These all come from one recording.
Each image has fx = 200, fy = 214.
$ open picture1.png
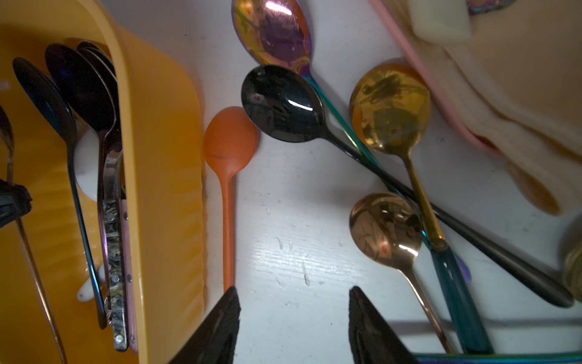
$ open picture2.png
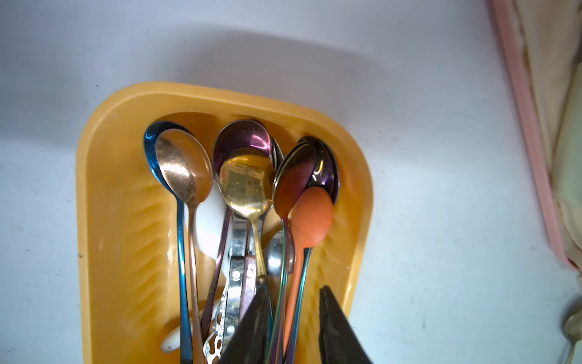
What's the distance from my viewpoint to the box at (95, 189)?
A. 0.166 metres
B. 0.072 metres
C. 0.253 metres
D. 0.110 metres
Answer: D
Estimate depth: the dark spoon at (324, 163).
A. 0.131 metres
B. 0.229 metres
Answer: A
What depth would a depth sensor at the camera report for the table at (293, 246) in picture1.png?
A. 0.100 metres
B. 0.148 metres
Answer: B
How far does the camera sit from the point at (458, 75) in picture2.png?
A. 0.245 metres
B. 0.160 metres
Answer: B
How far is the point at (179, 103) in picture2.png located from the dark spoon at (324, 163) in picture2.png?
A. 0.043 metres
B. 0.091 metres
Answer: B
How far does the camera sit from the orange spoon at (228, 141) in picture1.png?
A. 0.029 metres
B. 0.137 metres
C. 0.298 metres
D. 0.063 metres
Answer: B
